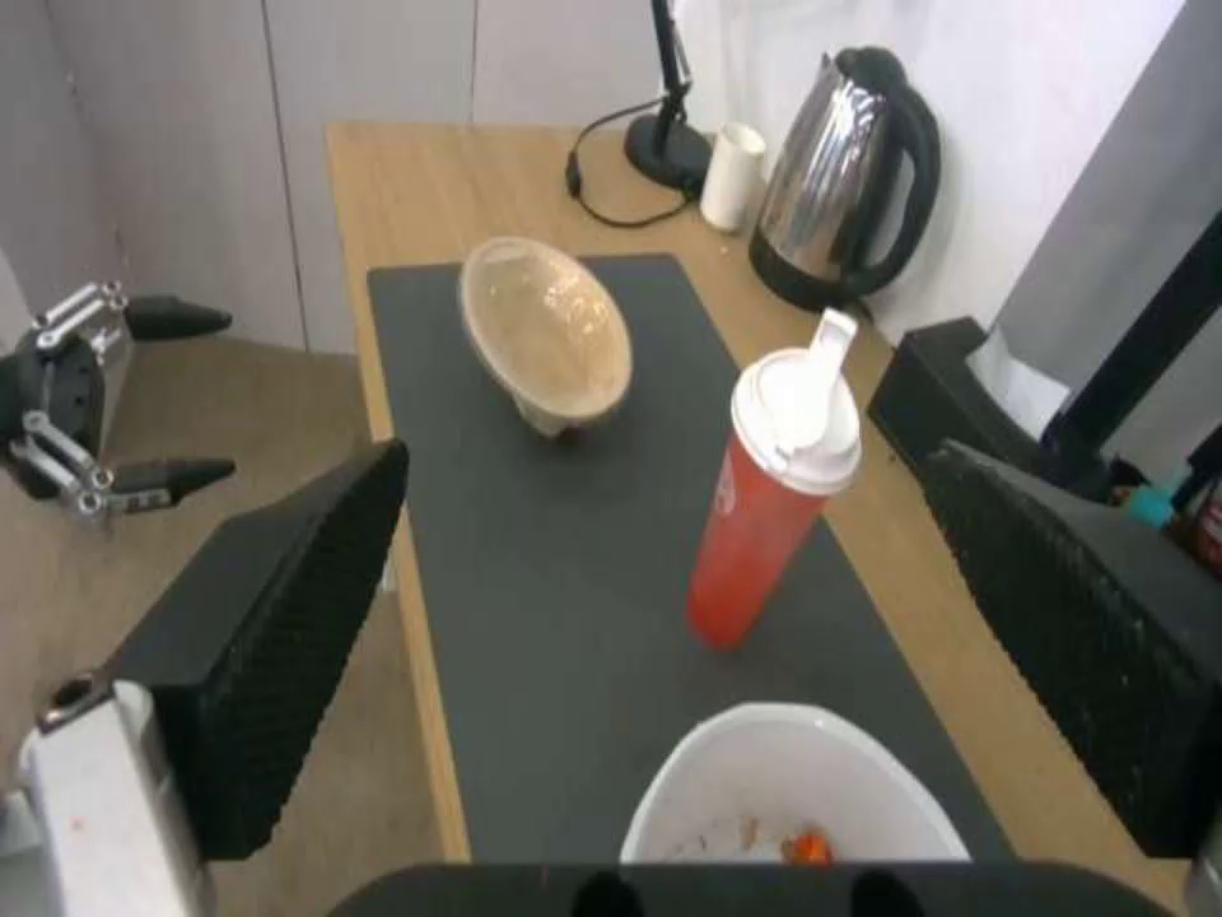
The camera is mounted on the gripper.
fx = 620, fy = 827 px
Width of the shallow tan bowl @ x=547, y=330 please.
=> Somewhere near 0.21 m.
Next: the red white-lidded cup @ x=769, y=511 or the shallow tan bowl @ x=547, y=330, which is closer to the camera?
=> The closer one is the red white-lidded cup.
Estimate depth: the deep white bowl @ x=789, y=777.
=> Close to 0.42 m.
